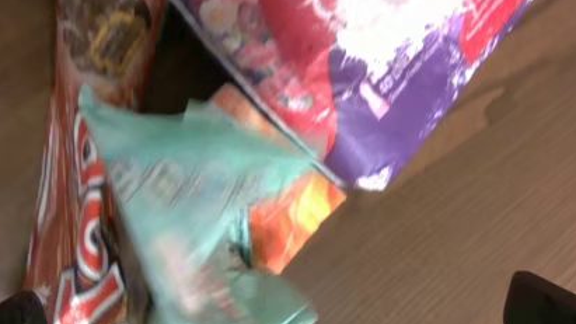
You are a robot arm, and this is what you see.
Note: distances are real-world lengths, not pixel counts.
Question: distance between point column 209, row 63 and point column 32, row 284? Tell me briefly.
Answer: ~12.1 cm

Question: distance between point column 345, row 27 and point column 226, row 35? Tell me briefly.
Answer: ~4.6 cm

Question: distance between point column 498, row 321 and point column 311, row 156? Tell me briefly.
Answer: ~18.6 cm

Question: How much depth separates point column 345, row 27 from point column 383, row 202? Answer in a sentence.
Answer: Point column 383, row 202 is farther by 7.8 cm.

Question: Which is the far one, point column 32, row 284 or point column 498, row 321? Answer in a sentence.
Answer: I'd go with point column 498, row 321.

Question: Say the depth of point column 311, row 156. Tell me briefly.
Answer: Estimated at 19.1 cm.

Question: Is point column 226, row 35 out past 40 cm from the camera?
Answer: No.

